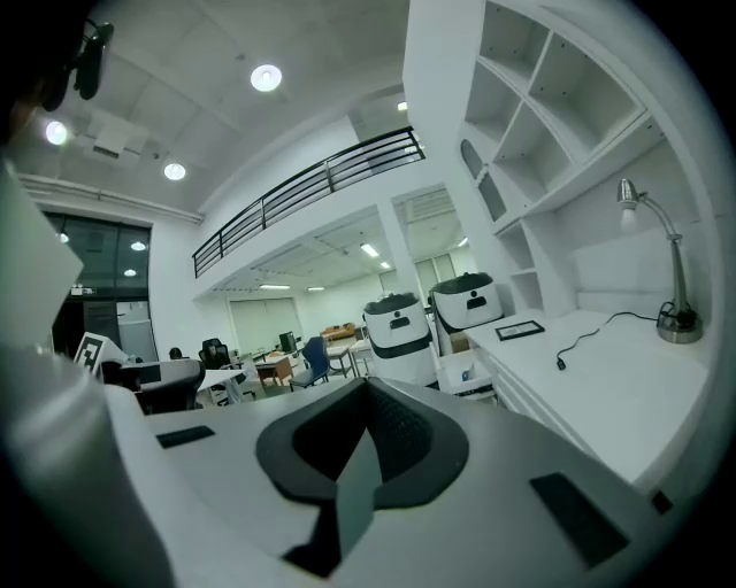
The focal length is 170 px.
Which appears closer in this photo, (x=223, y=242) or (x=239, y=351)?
(x=223, y=242)

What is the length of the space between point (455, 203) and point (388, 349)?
6.160 feet

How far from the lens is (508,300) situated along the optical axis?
4.314 feet

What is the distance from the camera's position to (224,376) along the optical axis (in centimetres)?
122.3

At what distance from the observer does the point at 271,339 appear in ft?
19.307

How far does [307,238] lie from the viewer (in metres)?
2.862

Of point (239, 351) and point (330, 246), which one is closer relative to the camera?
point (330, 246)

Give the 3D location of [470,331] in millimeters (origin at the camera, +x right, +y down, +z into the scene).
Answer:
(591, 219, 888)

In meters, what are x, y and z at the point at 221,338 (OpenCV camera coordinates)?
(-4.290, 1.345, 4.184)

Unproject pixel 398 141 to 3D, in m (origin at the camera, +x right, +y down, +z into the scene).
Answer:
(0.511, -2.423, 2.244)

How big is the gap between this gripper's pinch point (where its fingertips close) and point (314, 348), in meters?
2.105

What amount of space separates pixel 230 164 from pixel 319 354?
462.1 cm

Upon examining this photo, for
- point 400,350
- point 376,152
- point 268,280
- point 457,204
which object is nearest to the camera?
point 400,350

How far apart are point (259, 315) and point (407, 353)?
602.9 centimetres

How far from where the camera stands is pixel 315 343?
2.026m

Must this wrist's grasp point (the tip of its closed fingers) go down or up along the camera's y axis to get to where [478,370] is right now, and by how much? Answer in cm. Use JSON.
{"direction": "down", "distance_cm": 35.7}

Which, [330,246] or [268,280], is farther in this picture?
[268,280]

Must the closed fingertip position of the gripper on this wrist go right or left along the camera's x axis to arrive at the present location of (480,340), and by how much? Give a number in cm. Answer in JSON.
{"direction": "right", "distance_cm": 53.8}

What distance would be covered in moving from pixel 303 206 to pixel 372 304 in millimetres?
2333

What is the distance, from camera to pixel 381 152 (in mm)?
2349

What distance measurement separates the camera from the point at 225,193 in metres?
3.396

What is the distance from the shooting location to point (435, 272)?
6030 mm

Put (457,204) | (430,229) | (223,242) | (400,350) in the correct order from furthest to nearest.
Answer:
(430,229) → (223,242) → (457,204) → (400,350)

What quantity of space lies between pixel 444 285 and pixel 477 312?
0.355 meters

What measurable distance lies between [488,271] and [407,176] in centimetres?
160.9

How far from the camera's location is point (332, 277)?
20.011ft

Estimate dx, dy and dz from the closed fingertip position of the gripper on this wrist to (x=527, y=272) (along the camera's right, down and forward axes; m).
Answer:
(0.823, -0.155, 0.589)
